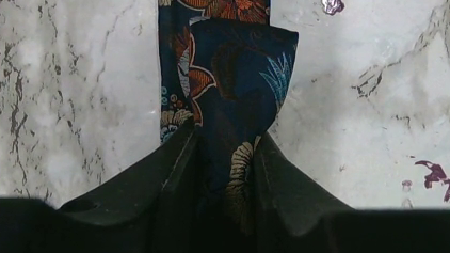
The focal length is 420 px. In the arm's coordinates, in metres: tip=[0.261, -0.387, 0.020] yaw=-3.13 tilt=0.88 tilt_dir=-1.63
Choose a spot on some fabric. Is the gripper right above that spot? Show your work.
Fabric: pixel (226, 63)
Where the gripper would land: (224, 136)
Gap right in the picture ~ -0.001 m
Gap up in the picture ~ 0.025 m
Picture right, in the arm's axes = (cos(yaw), sin(yaw)) = (cos(-3.13), sin(-3.13)) = (-1.000, -0.012)
Picture up, in the arm's axes = (-sin(yaw), cos(yaw)) = (0.012, -1.000)
Move = gap right * picture right + gap up * picture up = -0.001 * (-1.000, -0.012) + 0.025 * (0.012, -1.000) = (0.001, -0.025) m
New position = tip + move = (0.261, -0.387) + (0.001, -0.025) = (0.262, -0.412) m
Distance to move = sqrt(0.001**2 + (-0.025)**2) = 0.025 m
Lined up (within 0.02 m)? 0.025 >= 0.02, so no
